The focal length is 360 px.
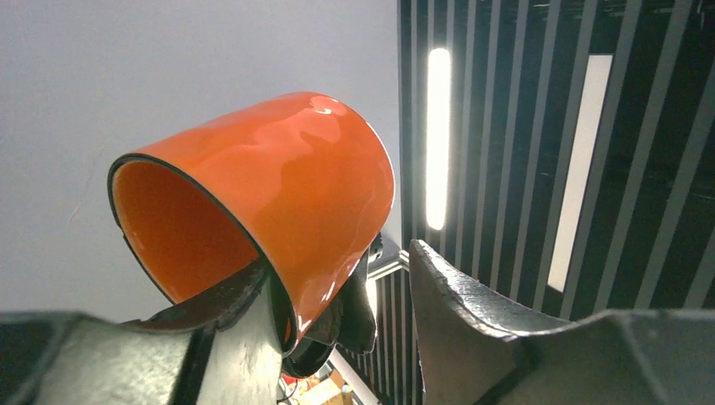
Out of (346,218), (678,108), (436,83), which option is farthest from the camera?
(436,83)

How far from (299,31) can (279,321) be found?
2.304ft

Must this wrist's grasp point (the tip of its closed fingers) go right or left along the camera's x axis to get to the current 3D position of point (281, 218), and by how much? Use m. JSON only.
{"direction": "left", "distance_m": 0.023}

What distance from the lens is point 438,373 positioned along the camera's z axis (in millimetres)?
91

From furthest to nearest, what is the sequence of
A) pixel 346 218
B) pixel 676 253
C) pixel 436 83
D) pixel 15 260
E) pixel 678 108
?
pixel 436 83
pixel 676 253
pixel 678 108
pixel 15 260
pixel 346 218

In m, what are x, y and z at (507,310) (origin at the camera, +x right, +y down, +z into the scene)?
(0.031, 0.022, 0.076)

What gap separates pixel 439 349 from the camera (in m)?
0.090

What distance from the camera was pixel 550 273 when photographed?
202.9 centimetres

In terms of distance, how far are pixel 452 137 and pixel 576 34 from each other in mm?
889

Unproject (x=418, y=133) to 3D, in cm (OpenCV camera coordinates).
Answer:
(43.2, -51.2, 264.4)

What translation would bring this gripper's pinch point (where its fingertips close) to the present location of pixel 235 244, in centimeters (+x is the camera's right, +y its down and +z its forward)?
(-5.9, 0.2, 2.8)

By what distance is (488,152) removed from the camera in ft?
7.123

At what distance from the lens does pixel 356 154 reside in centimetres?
14.0

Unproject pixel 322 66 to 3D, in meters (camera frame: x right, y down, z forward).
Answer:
(-0.076, -0.284, 0.745)

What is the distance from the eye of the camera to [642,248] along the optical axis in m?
1.676

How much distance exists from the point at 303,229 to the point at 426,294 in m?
0.043

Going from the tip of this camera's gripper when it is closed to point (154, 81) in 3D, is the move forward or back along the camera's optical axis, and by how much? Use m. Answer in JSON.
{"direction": "forward", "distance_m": 0.439}

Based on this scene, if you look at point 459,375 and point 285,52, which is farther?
point 285,52

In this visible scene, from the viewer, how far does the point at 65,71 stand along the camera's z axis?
0.522m

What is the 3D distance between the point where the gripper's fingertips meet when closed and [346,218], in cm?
2.1

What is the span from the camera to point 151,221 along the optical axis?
5.85 inches

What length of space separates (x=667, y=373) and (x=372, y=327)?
14.9 cm

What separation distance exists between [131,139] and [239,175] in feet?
1.978

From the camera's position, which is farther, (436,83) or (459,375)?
(436,83)

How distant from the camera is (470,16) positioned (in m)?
2.065

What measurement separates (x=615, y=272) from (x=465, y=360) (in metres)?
2.142

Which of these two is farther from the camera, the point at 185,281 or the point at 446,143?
the point at 446,143
